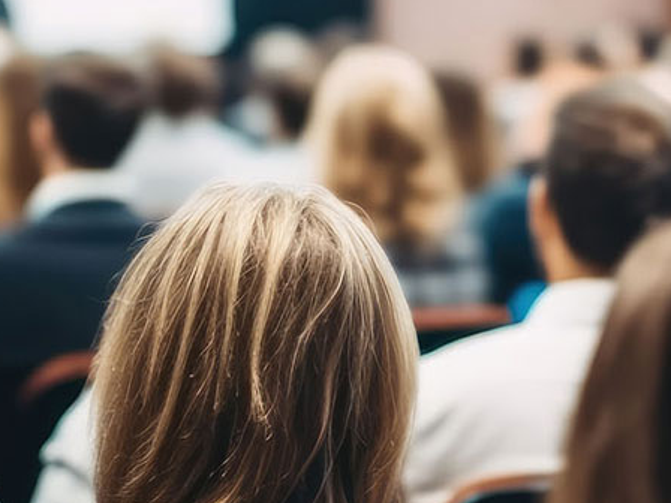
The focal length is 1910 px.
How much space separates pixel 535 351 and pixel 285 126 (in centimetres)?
329

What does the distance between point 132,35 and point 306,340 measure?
945cm

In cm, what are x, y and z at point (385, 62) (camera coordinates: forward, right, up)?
(426, 11, 42)

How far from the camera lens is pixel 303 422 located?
123cm

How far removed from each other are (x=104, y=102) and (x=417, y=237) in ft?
2.47

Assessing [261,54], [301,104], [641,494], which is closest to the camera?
[641,494]

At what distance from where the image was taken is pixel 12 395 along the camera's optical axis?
363 centimetres

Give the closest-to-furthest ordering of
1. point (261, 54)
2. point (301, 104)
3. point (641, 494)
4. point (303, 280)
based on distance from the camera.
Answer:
1. point (641, 494)
2. point (303, 280)
3. point (301, 104)
4. point (261, 54)

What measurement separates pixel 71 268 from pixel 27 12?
270 inches

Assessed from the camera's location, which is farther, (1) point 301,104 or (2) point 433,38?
(2) point 433,38

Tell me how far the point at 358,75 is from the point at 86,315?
949 mm

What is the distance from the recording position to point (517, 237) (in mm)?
4354

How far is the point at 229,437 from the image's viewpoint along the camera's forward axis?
123 cm

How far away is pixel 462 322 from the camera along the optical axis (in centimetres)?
335

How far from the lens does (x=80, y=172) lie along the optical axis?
394 centimetres

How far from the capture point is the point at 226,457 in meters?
1.23

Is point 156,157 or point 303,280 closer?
point 303,280

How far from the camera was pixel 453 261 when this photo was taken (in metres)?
4.27

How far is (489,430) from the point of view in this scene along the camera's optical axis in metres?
2.35

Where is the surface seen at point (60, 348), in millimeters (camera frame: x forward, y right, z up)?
(3629, -518, -183)

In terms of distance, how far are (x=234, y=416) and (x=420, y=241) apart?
117 inches

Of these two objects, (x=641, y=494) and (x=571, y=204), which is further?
(x=571, y=204)

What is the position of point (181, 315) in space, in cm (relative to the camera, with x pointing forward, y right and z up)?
(124, -10, -4)
